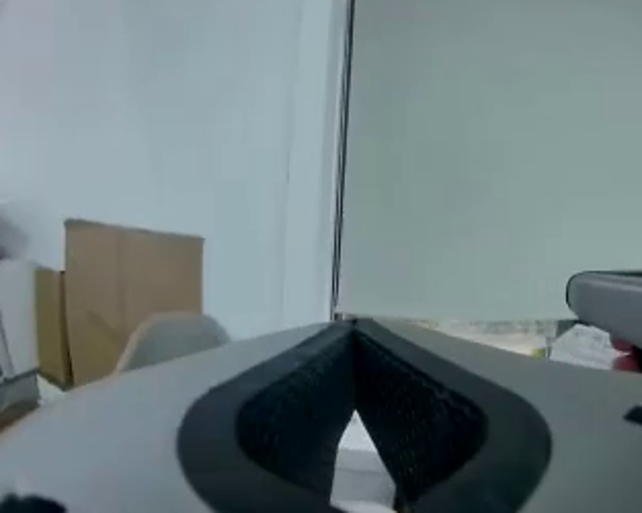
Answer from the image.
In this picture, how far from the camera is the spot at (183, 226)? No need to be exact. Approximately 37 inches
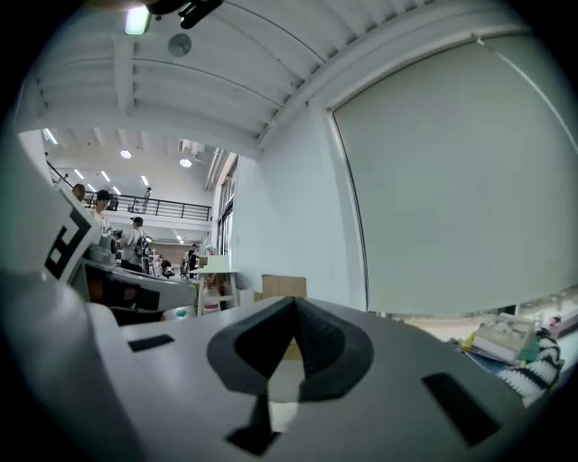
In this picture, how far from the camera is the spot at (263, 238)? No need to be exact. Approximately 62 inches
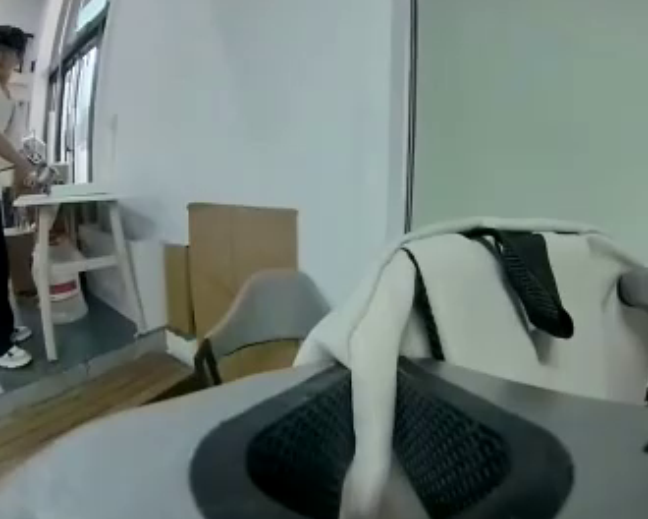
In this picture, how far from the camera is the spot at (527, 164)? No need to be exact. Approximately 33 inches
